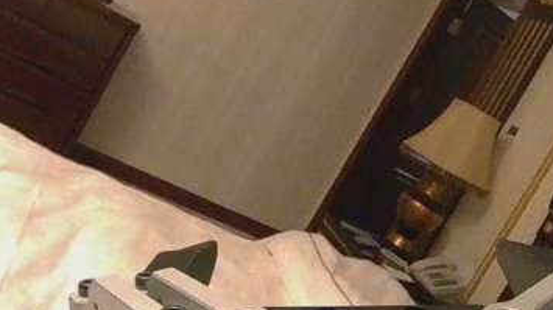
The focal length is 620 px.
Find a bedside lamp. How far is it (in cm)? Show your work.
Location: (455, 144)
Endpoints: (396, 216), (495, 116)
Apparent span = √((495 − 396)² + (216 − 116)²) = 141 px
Actual span ≈ 59.5 cm
Distance = focal length × actual span / apparent span = 620 × 59.5 / 141 = 261.6 cm
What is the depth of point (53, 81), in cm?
276.4
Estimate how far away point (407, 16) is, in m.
3.761
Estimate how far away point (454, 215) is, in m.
2.792
